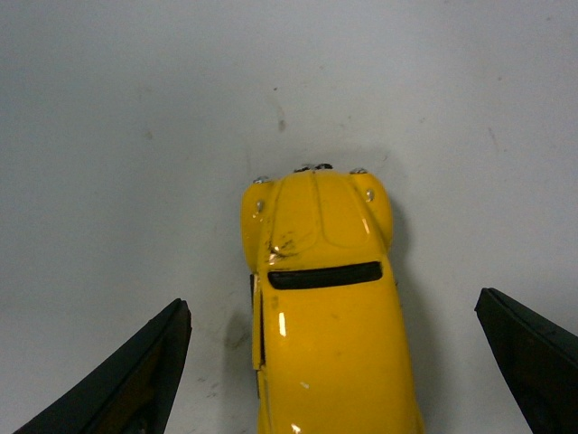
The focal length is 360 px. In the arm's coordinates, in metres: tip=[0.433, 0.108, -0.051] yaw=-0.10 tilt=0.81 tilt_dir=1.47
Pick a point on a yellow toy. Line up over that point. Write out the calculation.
Yellow toy: at (331, 363)
Going straight down, the gripper lands at: (317, 302)
Gap right in the image: about 0.003 m
Gap up in the image: about -0.016 m
Image right, in the arm's axes = (cos(yaw), sin(yaw)) = (cos(-0.10), sin(-0.10)) = (0.995, -0.100)
Image up, in the arm's axes = (-sin(yaw), cos(yaw)) = (0.100, 0.995)
Move = gap right * image right + gap up * image up = 0.003 * (0.995, -0.100) + (-0.016) * (0.100, 0.995) = (0.001, -0.016) m
New position = tip + move = (0.433, 0.108) + (0.001, -0.016) = (0.434, 0.092) m
Distance to move = sqrt(0.001^2 + (-0.016)^2) = 0.016 m
Already lined up (within 0.02 m)? 0.016 < 0.02, so yes
